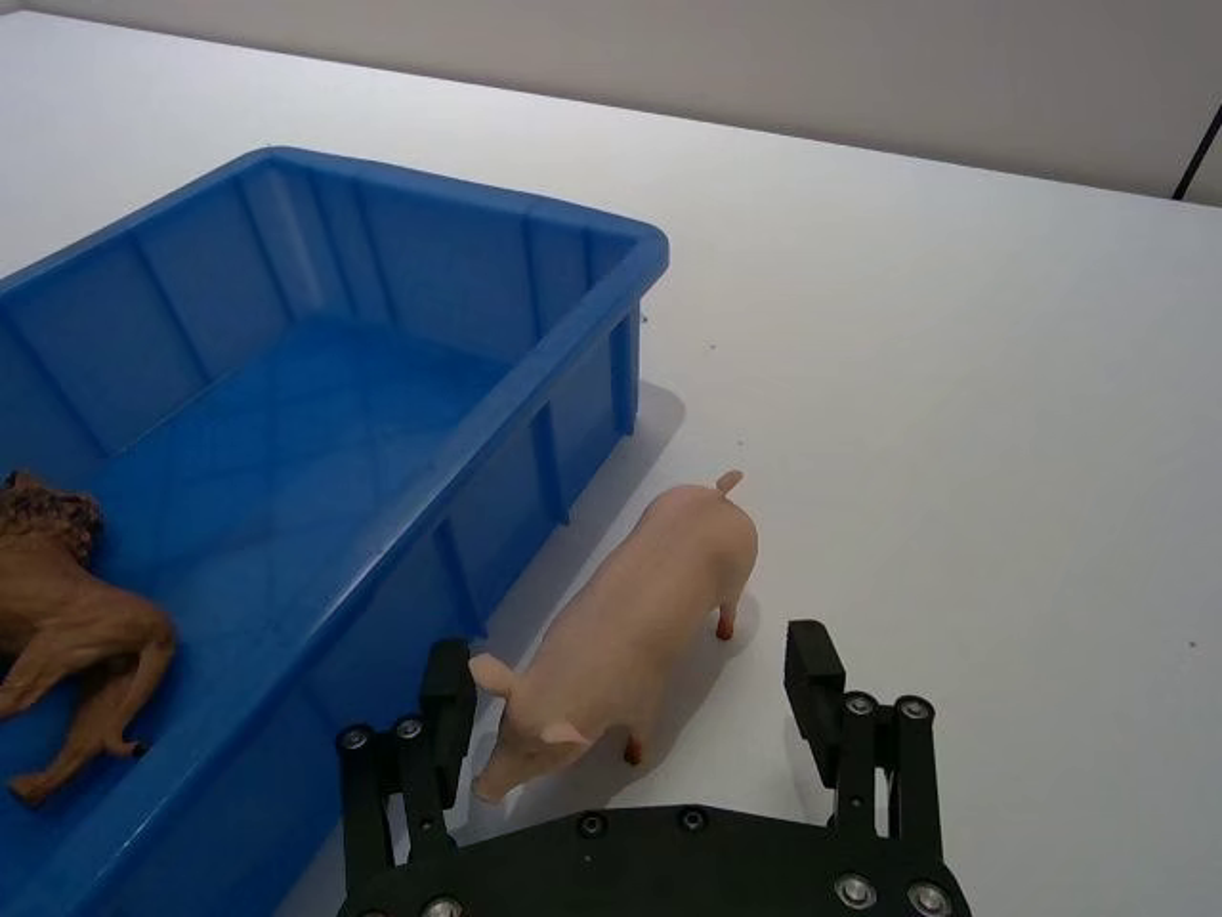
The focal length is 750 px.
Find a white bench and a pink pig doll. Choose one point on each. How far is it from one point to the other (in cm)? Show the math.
White bench: at (955, 383), depth ≈ 29.6 cm
Pink pig doll: at (659, 583), depth ≈ 17.8 cm
Gap in the image plane ≈ 13.9 cm
Depth gap = 29.6 - 17.8 = 11.8 cm
Distance = √(gap in the image plane² + depth gap²) = √(13.9² + 11.8²) = 18.2 cm
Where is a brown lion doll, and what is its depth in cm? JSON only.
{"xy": [67, 612], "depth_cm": 19.5}
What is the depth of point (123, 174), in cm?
45.9
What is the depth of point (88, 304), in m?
0.246
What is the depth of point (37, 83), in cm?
57.4
